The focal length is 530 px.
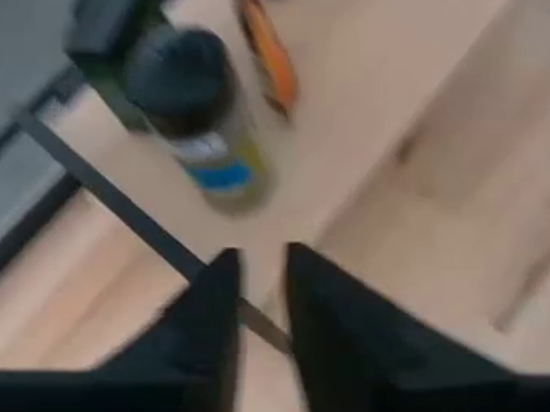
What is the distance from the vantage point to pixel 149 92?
8.09 inches

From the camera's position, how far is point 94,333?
43.7 cm

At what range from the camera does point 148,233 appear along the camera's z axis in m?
0.26

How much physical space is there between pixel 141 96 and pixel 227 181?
0.07 metres

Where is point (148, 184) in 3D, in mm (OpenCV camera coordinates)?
(-78, -13, 313)

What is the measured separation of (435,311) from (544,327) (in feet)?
0.23

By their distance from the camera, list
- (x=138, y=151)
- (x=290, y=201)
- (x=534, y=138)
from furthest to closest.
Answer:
(x=534, y=138) → (x=138, y=151) → (x=290, y=201)

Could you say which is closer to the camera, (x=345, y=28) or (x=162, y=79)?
(x=162, y=79)

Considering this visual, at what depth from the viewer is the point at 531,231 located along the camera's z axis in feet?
1.34

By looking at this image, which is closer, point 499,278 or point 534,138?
point 499,278

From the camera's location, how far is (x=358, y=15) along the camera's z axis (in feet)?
1.10

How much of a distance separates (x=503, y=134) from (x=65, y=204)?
0.40m

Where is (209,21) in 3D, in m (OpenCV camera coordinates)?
(-0.046, -0.129, 0.357)

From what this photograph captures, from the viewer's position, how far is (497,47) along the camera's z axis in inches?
18.81

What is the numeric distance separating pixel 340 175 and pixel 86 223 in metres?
0.29

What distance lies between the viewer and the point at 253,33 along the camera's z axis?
24.1 cm

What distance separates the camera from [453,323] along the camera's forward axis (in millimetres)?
393

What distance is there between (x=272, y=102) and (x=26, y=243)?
0.31 meters

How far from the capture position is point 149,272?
45.1cm

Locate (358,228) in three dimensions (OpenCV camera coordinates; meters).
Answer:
(0.065, 0.018, 0.433)

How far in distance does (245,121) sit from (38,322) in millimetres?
325

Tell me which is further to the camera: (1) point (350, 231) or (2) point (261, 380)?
(1) point (350, 231)

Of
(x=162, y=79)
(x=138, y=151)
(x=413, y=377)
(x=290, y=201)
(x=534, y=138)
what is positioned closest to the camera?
(x=413, y=377)
